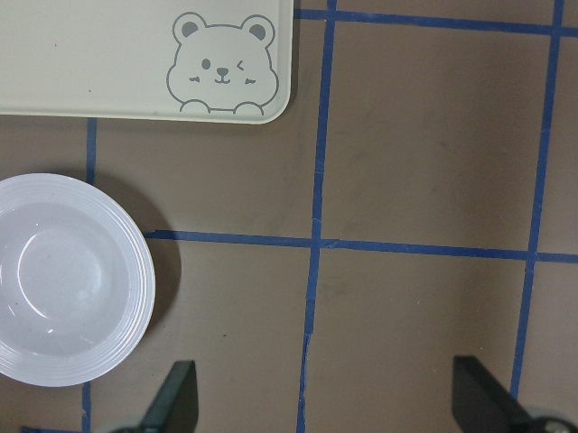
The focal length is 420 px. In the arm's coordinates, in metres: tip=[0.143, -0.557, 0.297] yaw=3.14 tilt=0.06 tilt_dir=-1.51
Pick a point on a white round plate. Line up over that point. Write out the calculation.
White round plate: at (77, 271)
Where the gripper would land: (304, 259)
Error right in the picture ≈ -0.245 m
Error up in the picture ≈ -0.008 m
Picture right, in the arm's axes = (cos(yaw), sin(yaw)) = (cos(3.14), sin(3.14)) = (-1.000, 0.002)
Picture up, in the arm's axes = (-sin(yaw), cos(yaw)) = (-0.002, -1.000)
Move = error right × picture right + error up × picture up = -0.245 × (-1.000, 0.002) + (-0.008) × (-0.002, -1.000) = (0.245, 0.008) m
Goal = tip + move = (0.143, -0.557) + (0.245, 0.008) = (0.388, -0.549) m
Length of the move = √(0.245² + 0.008²) = 0.245 m
Lined up before moving (within 0.02 m)? 0.245 ≥ 0.02, so no
